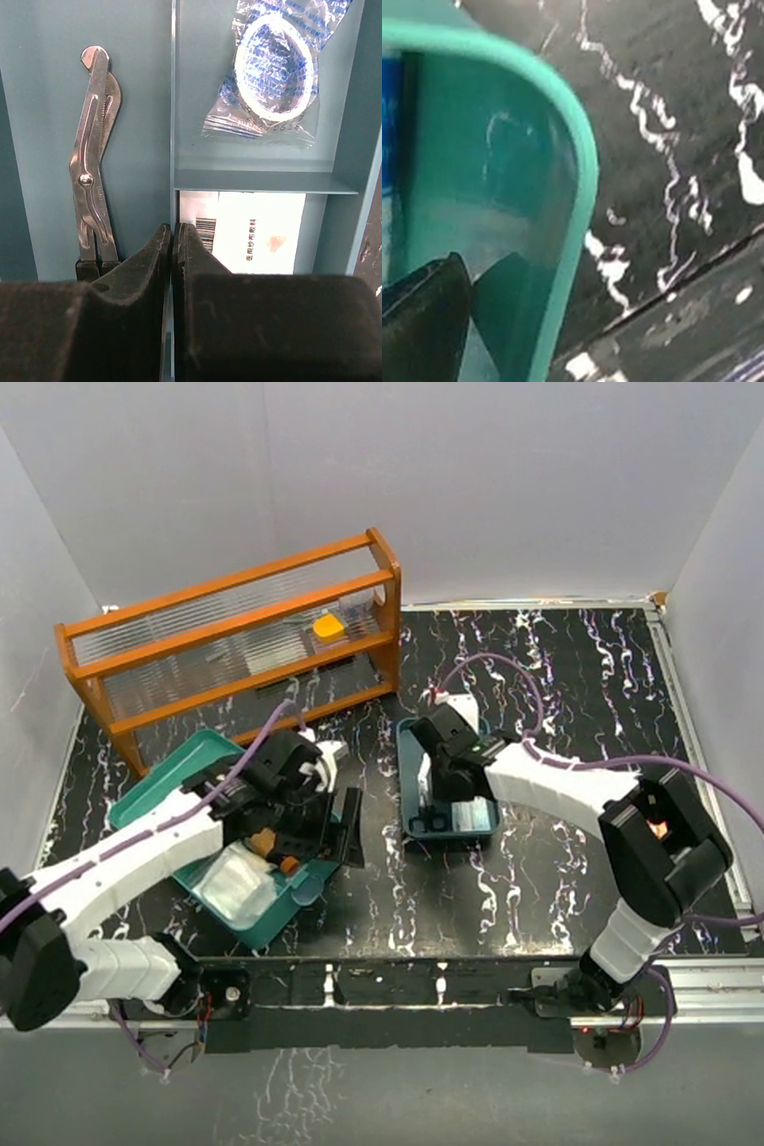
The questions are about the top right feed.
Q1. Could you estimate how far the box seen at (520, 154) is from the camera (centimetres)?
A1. Its depth is about 13.2 centimetres.

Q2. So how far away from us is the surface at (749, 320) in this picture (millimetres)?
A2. Close to 327 millimetres.

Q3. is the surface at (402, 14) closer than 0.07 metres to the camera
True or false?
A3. false

